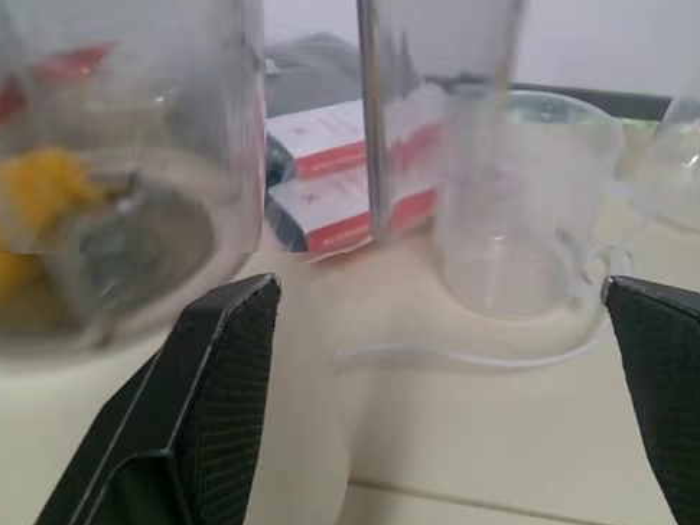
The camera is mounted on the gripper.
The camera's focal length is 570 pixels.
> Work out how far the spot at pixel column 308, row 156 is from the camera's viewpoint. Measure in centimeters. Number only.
38.9
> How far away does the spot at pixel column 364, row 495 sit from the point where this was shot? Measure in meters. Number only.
0.251
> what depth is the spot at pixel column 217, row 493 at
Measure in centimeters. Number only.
6.7
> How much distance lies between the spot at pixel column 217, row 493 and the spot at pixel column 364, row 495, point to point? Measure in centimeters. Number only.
20.0
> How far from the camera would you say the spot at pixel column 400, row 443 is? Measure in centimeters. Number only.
26.9
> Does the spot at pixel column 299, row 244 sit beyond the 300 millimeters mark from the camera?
yep
